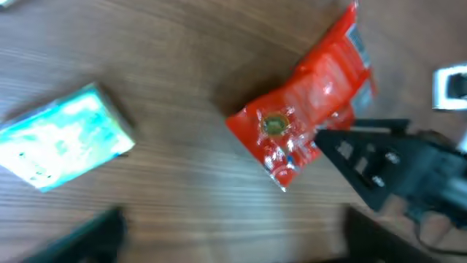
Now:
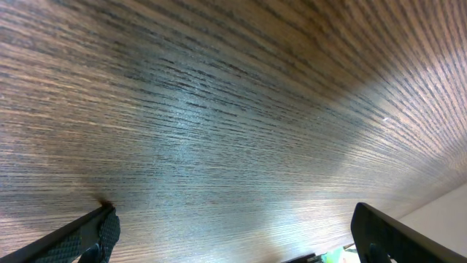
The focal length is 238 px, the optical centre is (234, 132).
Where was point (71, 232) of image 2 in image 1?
on the gripper
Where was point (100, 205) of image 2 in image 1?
on the gripper
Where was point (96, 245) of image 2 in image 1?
on the gripper
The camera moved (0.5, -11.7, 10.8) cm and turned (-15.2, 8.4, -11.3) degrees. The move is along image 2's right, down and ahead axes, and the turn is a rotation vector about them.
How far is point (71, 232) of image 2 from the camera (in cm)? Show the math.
Same point in image 1: it moves with the camera, so can't triangulate
Estimated depth ~ 7.0 cm
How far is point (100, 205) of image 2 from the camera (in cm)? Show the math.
Same point in image 1: it moves with the camera, so can't triangulate
Estimated depth ~ 9.3 cm
